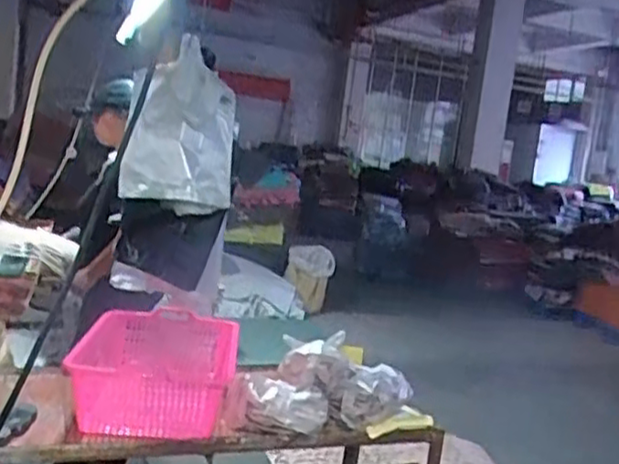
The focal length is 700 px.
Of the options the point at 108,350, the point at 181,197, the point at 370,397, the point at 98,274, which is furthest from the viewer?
the point at 98,274

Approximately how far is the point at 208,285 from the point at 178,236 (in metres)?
0.158

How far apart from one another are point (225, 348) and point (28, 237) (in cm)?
100.4

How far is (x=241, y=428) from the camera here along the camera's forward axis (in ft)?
5.830

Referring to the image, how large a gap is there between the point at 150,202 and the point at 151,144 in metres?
0.126

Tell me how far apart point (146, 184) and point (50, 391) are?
758 millimetres

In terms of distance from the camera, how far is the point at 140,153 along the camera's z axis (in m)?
1.582

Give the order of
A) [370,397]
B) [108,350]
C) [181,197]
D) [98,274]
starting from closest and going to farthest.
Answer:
[181,197], [370,397], [108,350], [98,274]

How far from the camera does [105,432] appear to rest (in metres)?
1.681

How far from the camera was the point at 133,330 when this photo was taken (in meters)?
2.134

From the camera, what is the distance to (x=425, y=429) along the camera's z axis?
190.9cm

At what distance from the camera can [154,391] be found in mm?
1658

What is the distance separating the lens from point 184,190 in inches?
60.70

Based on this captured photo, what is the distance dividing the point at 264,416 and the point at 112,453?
1.190 feet

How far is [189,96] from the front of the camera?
157.3 cm

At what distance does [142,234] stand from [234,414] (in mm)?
531

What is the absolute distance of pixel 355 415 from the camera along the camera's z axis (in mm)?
1818

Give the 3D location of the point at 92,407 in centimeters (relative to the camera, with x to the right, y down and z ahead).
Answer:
(-50.1, 40.8, 165.6)

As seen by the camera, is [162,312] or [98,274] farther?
[98,274]

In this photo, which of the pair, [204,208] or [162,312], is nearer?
[204,208]

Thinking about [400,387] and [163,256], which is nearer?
[163,256]

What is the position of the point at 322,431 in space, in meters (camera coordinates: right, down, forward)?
(0.032, 0.501, 1.767)

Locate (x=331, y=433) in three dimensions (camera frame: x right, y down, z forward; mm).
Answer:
(56, 509, 1776)
